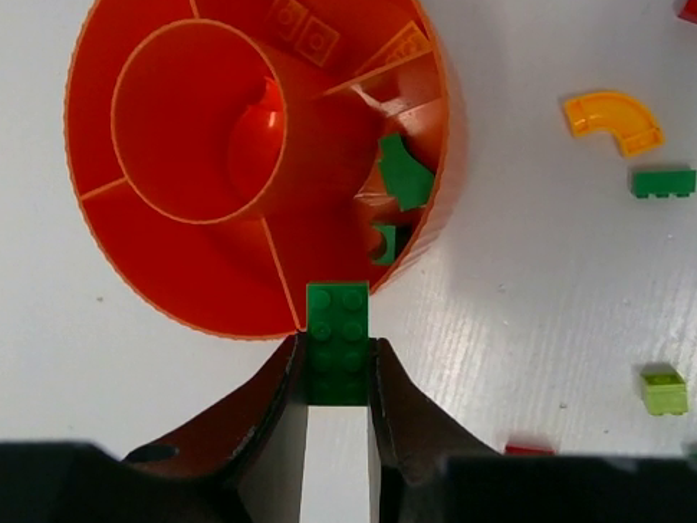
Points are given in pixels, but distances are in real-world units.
Any idea how far the spot at pixel x=428, y=285 is from the spot at pixel x=117, y=7? Round it.
Somewhere around 18 centimetres.
Where along the depth axis is the spot at pixel x=13, y=58, counting from the camera? Round it.
About 34 centimetres.
How far off is the spot at pixel x=157, y=405 from whoever took this picture? Round it.
Roughly 34 centimetres.
Give me the depth of the spot at pixel x=375, y=61. Round it.
Around 23 centimetres.
